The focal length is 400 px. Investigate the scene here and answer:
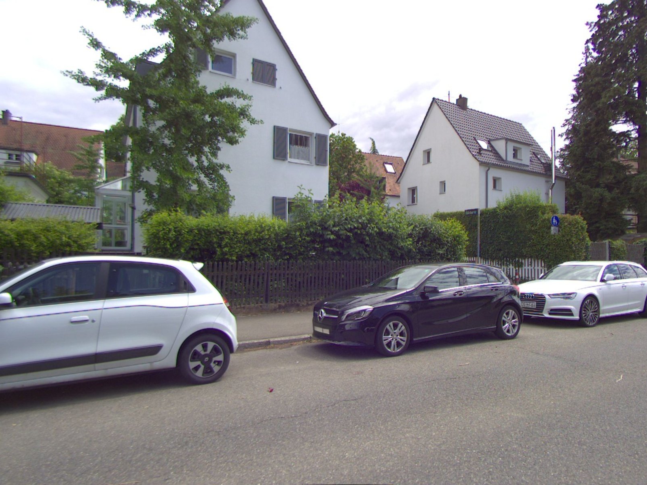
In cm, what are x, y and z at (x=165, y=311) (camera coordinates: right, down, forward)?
(-186, 78, 483)

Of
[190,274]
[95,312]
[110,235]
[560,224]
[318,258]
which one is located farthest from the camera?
[110,235]

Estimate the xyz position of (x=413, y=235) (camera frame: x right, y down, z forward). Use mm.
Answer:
(2813, -201, 12271)

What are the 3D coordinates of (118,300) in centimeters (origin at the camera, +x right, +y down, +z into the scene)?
(-231, 63, 467)

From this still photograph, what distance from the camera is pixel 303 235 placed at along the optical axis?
419 inches

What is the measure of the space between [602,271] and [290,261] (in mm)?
7561

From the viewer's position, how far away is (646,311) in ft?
32.3

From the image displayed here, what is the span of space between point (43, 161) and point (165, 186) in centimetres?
2278

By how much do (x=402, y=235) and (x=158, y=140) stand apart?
792 cm

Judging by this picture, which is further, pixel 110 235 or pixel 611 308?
pixel 110 235

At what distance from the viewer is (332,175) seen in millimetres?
30982

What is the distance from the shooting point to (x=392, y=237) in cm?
1159

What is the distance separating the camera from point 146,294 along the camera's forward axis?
16.0 feet

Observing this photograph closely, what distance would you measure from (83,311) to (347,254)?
24.6 feet

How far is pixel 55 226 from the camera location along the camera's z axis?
876 cm

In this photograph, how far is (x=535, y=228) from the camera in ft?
49.8

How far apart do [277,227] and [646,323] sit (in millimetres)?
8886

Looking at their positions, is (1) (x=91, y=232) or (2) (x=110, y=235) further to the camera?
(2) (x=110, y=235)

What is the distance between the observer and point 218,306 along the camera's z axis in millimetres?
5186

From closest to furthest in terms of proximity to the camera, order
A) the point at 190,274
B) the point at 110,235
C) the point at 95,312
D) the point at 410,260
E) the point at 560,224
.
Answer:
the point at 95,312 < the point at 190,274 < the point at 410,260 < the point at 560,224 < the point at 110,235

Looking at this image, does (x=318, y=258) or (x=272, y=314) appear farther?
(x=318, y=258)

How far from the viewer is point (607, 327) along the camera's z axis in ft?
26.0

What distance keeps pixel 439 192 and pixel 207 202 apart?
18.5 meters
